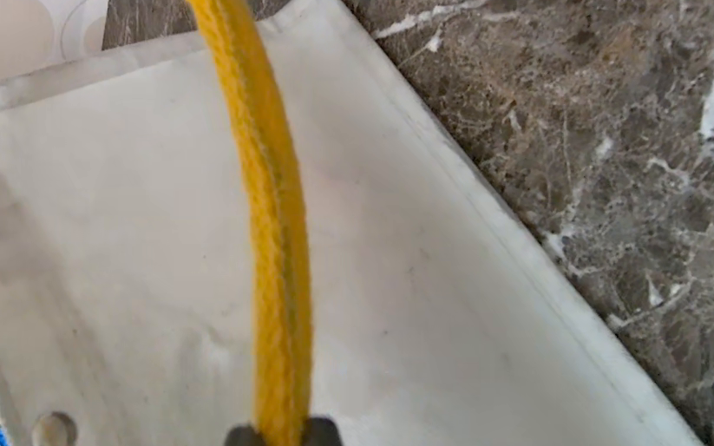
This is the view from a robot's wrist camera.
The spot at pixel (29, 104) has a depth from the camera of 21.1 centimeters.
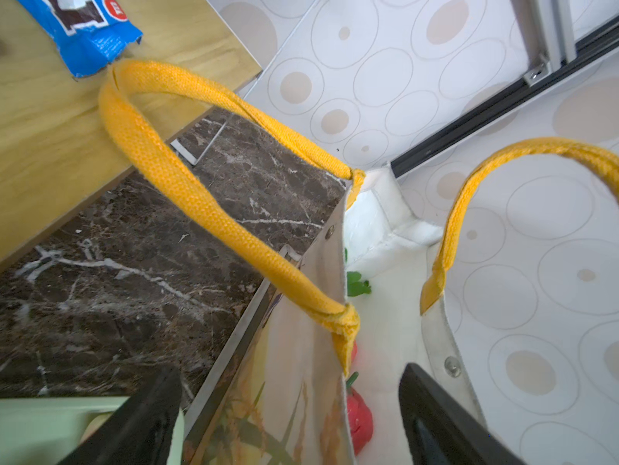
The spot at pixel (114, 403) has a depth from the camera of 20.1 centimeters.
